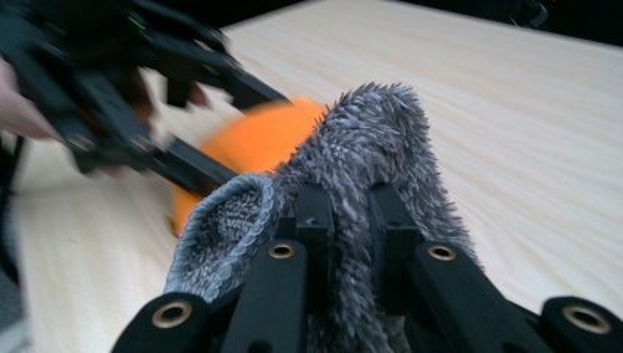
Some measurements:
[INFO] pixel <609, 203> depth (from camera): 21.2 cm
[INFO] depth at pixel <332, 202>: 8.9 cm
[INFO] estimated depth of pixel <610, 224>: 20.0 cm
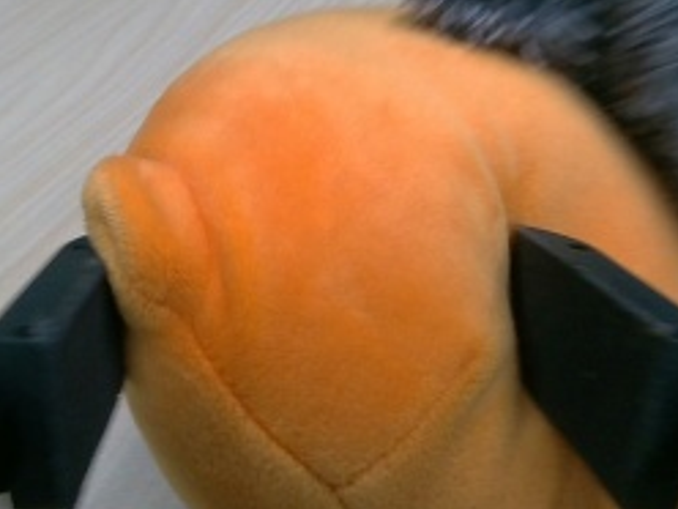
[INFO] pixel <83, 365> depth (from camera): 7.2 cm
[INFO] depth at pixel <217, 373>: 8.1 cm
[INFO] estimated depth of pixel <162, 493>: 15.5 cm
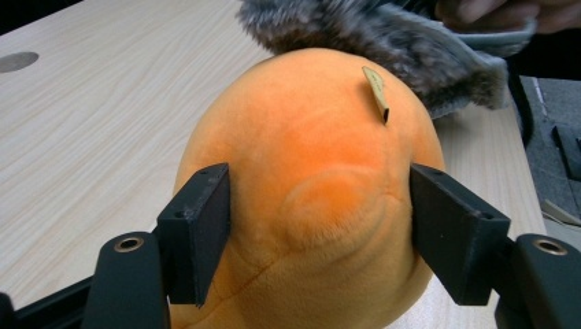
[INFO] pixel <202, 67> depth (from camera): 31.8 cm
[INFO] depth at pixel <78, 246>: 17.7 cm
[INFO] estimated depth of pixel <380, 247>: 8.3 cm
